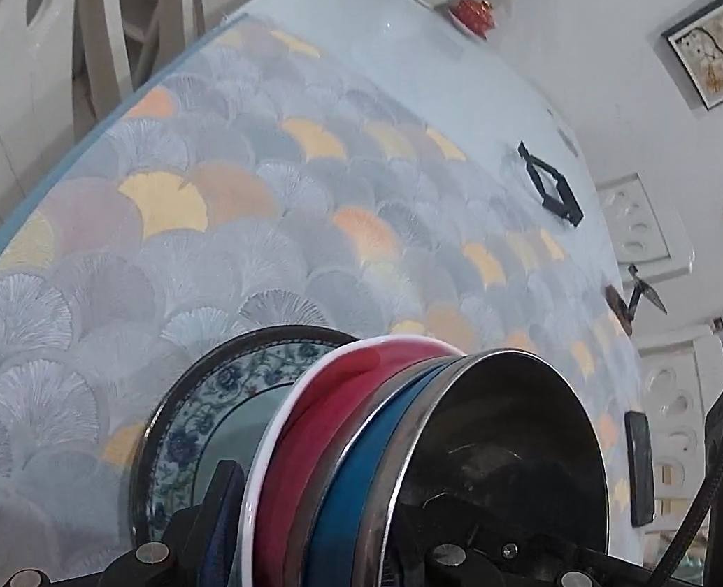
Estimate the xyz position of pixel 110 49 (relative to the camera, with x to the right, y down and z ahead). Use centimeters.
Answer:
(-23.3, -25.8, 32.4)

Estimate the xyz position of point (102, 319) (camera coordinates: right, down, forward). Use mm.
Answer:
(-121, 9, 176)

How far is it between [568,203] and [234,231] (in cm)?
59.5

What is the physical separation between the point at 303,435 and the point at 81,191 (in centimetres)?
18.6

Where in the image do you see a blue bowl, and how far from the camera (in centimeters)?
[349, 525], 7.9 centimeters

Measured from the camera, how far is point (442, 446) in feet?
0.476

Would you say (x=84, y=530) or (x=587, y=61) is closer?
(x=84, y=530)

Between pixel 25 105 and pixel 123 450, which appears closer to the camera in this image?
pixel 123 450

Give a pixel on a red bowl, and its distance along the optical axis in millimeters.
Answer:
[300,455], 101 millimeters

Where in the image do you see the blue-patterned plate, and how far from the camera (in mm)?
(195, 428), 167 mm

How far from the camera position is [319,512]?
87 millimetres

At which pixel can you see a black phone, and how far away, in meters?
(639, 469), 0.463 meters

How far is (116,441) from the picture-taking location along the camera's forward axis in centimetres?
15.8

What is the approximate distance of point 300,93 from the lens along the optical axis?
0.342 m

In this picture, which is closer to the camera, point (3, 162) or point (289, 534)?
point (289, 534)

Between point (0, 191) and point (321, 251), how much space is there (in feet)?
0.904

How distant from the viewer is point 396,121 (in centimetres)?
41.1

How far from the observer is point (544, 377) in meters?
0.133

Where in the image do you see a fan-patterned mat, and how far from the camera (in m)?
(237, 232), 0.243 m

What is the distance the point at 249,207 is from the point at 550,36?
102.2 centimetres

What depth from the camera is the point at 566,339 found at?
1.468ft

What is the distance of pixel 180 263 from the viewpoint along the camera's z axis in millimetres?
213
